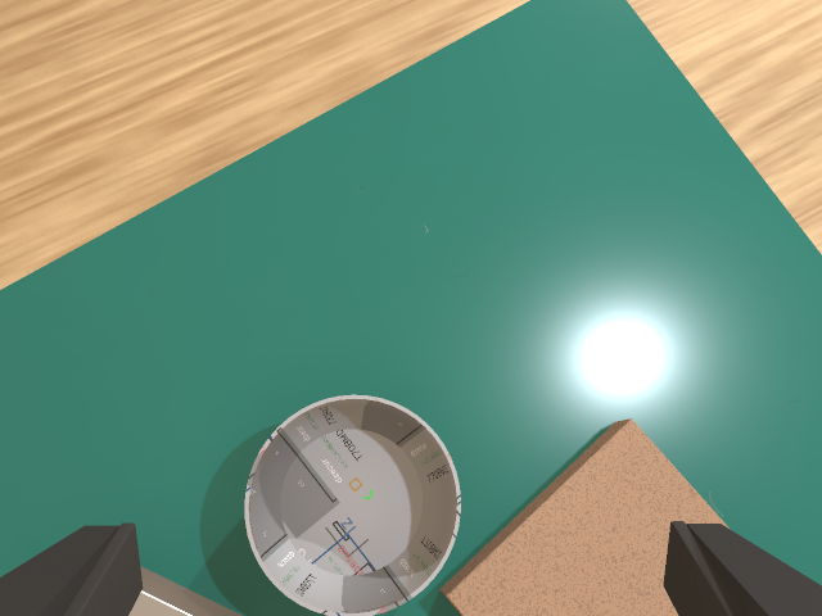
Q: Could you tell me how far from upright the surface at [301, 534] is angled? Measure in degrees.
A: 90
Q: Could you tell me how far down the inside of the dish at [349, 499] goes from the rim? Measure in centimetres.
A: 2.9
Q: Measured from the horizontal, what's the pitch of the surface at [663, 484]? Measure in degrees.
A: 0
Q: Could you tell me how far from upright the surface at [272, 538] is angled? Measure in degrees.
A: 27
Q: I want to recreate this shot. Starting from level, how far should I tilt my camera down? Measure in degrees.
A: 76
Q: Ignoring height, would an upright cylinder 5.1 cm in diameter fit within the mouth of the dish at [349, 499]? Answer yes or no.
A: Yes.
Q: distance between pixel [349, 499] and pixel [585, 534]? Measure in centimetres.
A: 9.9
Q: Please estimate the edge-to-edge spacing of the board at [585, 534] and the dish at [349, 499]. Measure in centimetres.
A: 1.4
